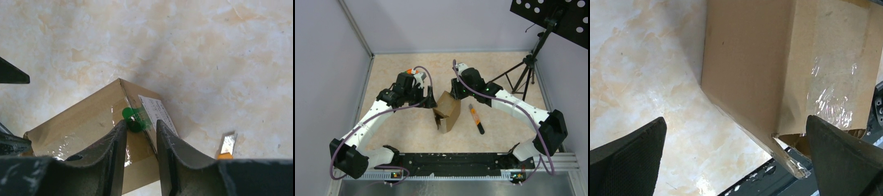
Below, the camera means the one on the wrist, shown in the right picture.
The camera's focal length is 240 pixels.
fingertips—the box at (775,51) distance? I estimate 0.051 m.
